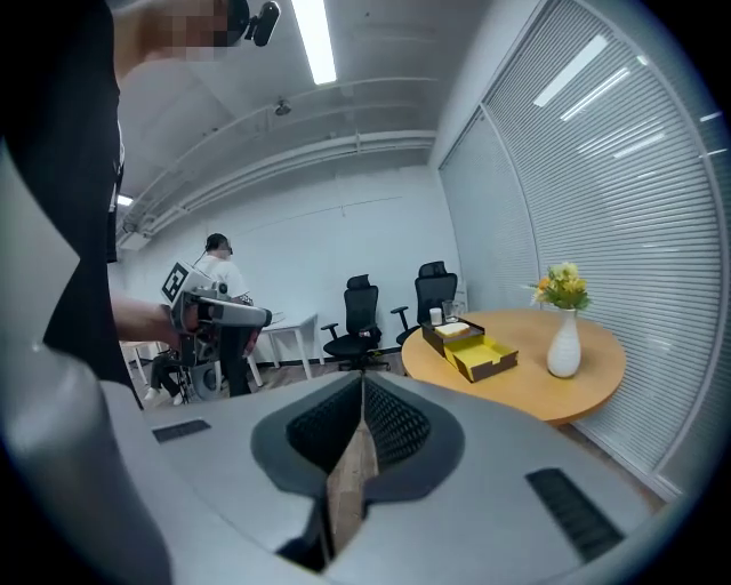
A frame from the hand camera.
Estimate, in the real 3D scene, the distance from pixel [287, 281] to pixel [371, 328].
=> 4.6 feet
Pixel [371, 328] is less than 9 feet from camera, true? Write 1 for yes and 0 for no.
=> 1
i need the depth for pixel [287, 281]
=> 7.5 feet
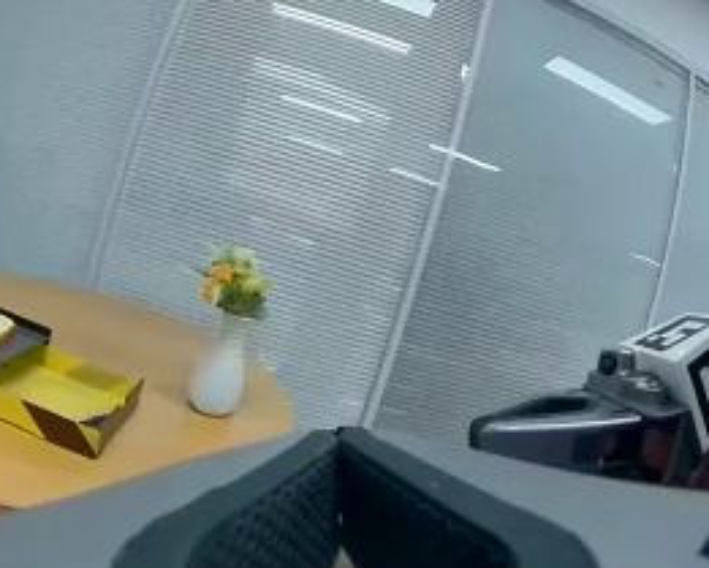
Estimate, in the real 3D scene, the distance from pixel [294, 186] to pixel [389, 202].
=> 1.1 feet
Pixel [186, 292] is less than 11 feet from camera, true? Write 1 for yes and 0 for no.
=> 1
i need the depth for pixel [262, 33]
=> 4.1 feet
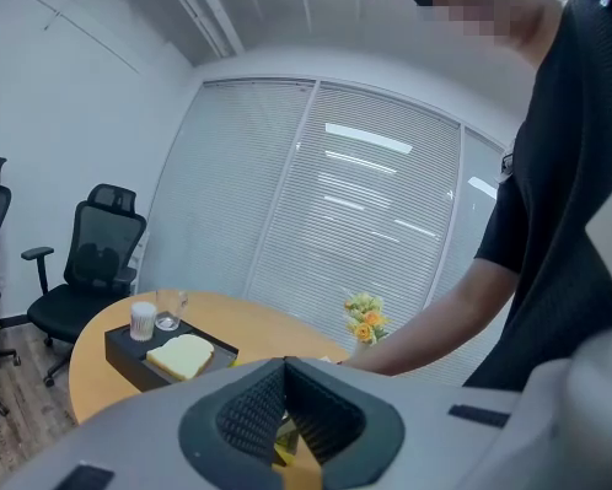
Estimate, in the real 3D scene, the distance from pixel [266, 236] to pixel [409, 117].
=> 4.3 feet
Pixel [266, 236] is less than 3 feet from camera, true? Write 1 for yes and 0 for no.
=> 0
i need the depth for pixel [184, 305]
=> 1.3 feet
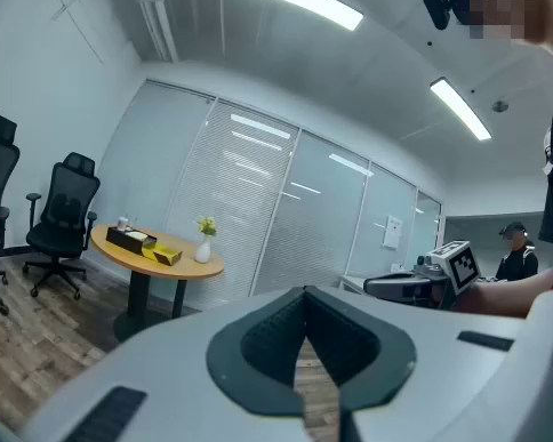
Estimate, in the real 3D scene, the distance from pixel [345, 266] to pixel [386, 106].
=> 8.6 feet
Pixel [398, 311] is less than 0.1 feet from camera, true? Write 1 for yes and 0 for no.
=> 0
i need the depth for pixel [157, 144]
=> 5.5 feet
